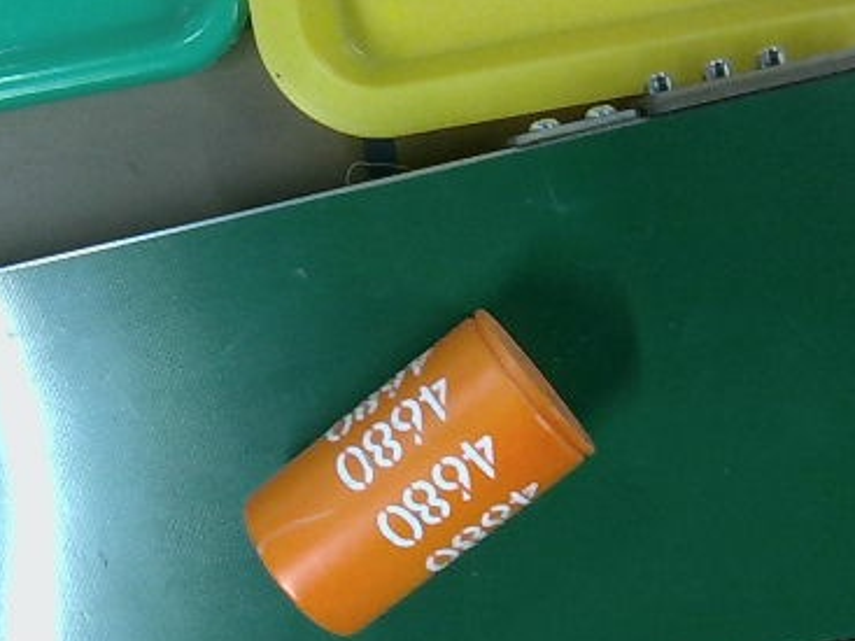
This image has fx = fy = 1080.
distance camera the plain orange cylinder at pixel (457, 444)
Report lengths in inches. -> About 9.9 in
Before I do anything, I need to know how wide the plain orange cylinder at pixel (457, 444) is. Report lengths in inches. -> About 1.7 in
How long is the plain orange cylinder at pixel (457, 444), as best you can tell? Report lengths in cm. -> About 8.2 cm
